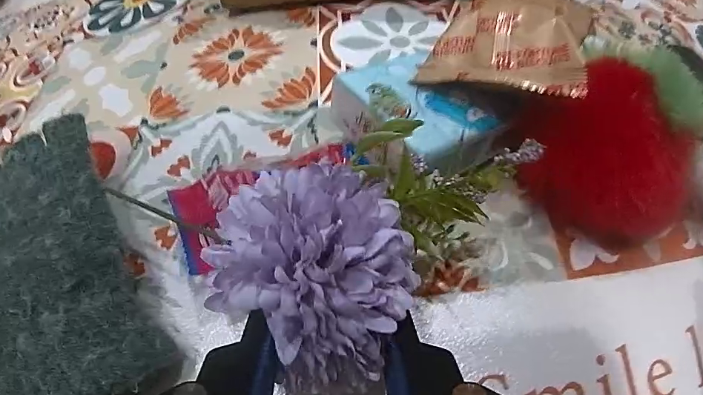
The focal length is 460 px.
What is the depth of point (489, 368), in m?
0.136
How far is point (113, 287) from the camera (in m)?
0.132
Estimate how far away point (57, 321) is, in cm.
11.7
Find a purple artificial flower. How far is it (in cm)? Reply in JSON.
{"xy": [315, 251], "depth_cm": 9.8}
